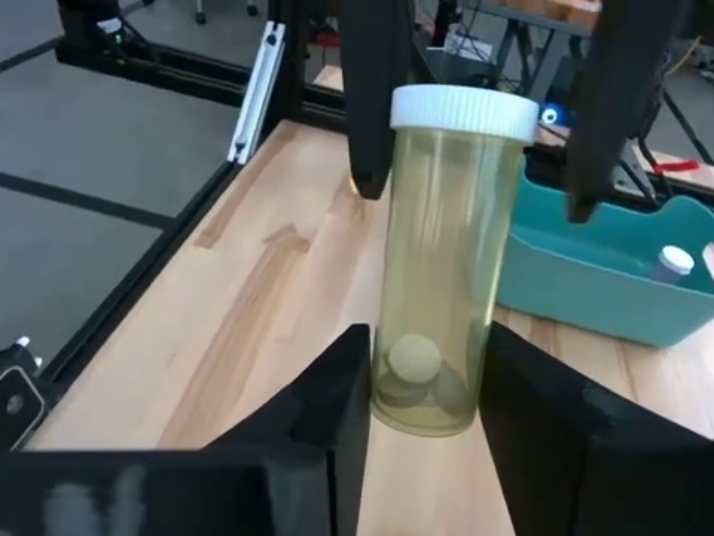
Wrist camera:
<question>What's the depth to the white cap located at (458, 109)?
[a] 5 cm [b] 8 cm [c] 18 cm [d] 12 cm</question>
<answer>b</answer>
